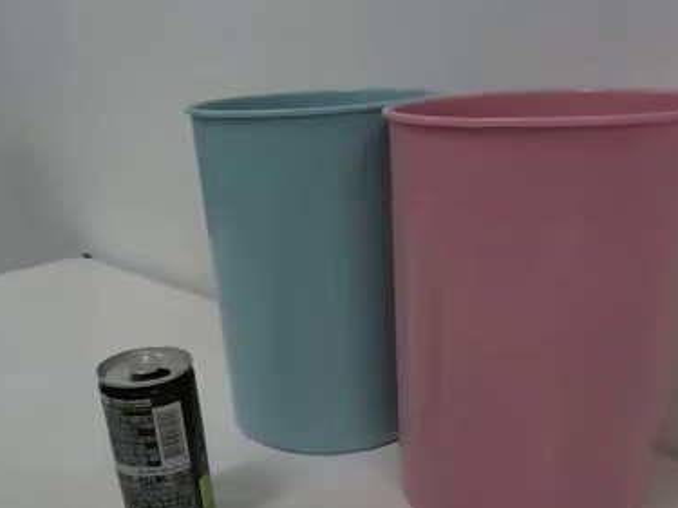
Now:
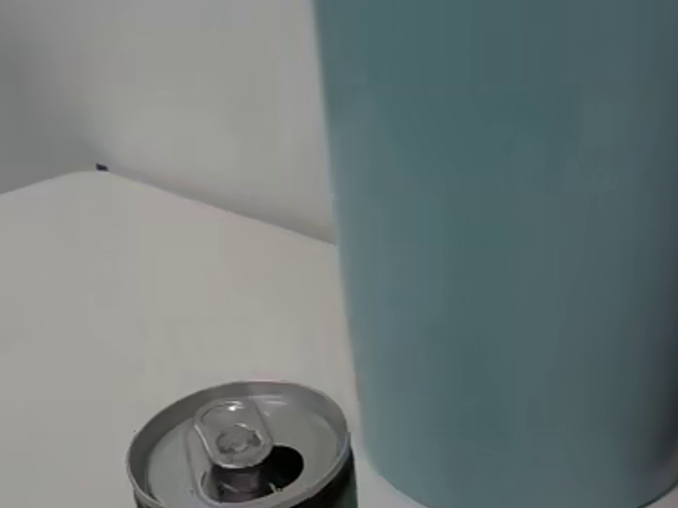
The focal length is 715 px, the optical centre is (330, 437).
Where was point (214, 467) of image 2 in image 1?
[132, 374]
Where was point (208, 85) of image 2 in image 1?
[166, 202]
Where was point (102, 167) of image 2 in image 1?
[87, 255]
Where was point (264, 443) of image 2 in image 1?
[155, 366]
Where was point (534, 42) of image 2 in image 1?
[282, 206]
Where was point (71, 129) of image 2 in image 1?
[64, 225]
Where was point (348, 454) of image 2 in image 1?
[189, 369]
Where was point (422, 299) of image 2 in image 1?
[251, 322]
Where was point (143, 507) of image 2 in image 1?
[101, 385]
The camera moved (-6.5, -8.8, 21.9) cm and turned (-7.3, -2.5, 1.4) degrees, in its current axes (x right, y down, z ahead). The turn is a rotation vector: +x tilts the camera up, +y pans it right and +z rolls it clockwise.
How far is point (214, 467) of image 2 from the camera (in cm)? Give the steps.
Same point in image 1: (132, 374)
Lens distortion: small
With the camera's turn undone = (132, 374) rotated by (7.3, 2.5, -1.4) degrees = (159, 286)
Shift in y = 286 − 467 = -181 px
Pixels from centre = 286 − 437 = -151 px
Depth = (focal length × move down − pixels from centre × move ahead) ÷ shift = (715 × (-8.8) − (-151) × 21.9) ÷ (-181) = (-6292 − (-3306.9)) ÷ (-181) = -2985.1 ÷ (-181) = 16.5 cm
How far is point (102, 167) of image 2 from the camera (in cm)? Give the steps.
Same point in image 1: (87, 255)
Lens distortion: small
With the camera's turn undone = (87, 255) rotated by (7.3, 2.5, -1.4) degrees = (107, 163)
Shift in x = 107 − 102 = 5 px, too small to triangulate
Estimated depth ≈ 77.9 cm
